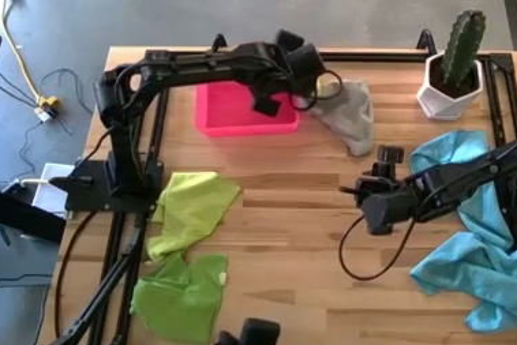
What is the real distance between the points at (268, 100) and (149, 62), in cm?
30.7
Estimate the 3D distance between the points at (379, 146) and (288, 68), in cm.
23.6
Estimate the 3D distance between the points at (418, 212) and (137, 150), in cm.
59.4
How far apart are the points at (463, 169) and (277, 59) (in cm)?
38.9
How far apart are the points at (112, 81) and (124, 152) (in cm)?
18.4
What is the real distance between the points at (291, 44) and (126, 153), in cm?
40.0
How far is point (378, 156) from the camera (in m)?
0.86
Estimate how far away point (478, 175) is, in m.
0.70
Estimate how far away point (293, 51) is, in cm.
93.5
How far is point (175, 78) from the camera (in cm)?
70.4
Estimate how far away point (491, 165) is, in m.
0.69
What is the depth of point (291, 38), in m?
0.93
